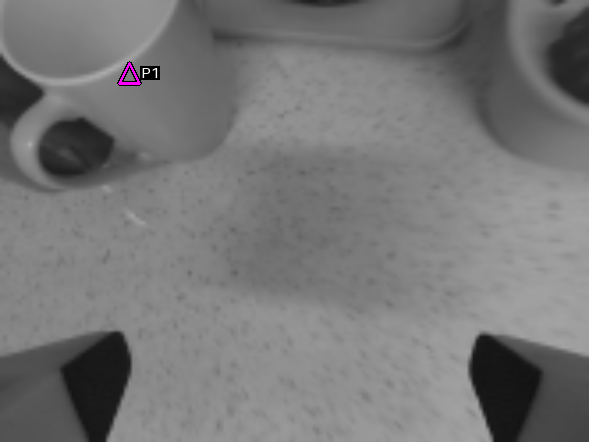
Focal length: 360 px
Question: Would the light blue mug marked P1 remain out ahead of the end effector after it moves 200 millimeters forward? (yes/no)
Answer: No

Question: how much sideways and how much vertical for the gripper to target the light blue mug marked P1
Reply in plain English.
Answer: Shift it 68 millimeters to the left and 61 millimeters up.

